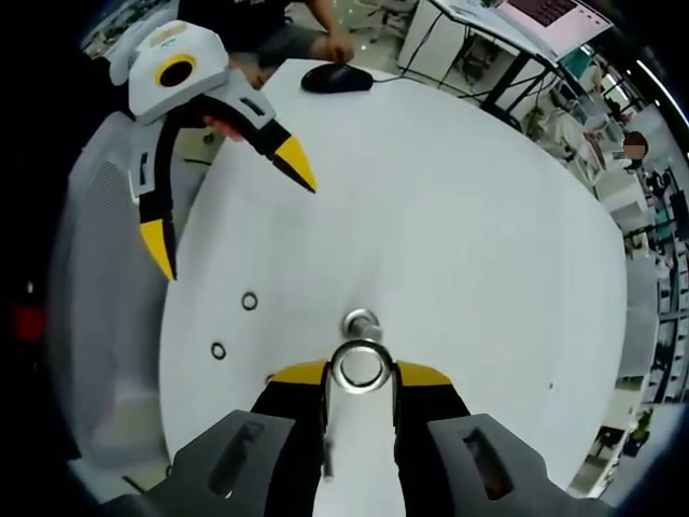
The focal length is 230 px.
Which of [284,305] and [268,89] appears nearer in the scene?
[284,305]

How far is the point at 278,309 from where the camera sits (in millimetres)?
219

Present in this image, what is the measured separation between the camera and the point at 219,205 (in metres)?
0.230

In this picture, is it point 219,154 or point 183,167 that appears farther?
point 219,154

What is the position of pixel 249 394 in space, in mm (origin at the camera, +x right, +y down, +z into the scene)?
(-110, 141, 198)

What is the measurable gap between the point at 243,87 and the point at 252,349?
0.811 feet

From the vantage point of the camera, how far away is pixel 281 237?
0.762 feet

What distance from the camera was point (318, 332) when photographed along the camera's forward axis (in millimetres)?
220

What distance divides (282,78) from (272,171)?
0.208m

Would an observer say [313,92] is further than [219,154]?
Yes

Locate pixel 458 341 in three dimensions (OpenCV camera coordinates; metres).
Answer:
(0.123, 0.091, 0.235)

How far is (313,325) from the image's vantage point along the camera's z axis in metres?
0.220

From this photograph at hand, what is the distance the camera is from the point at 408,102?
11.50 inches

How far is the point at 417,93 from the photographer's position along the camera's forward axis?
0.987 ft

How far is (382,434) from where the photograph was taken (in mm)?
206

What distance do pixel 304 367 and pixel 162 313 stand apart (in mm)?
237

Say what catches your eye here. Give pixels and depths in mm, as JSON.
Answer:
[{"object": "large washer", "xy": [336, 365], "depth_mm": 122}]

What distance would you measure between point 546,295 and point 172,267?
0.472 meters
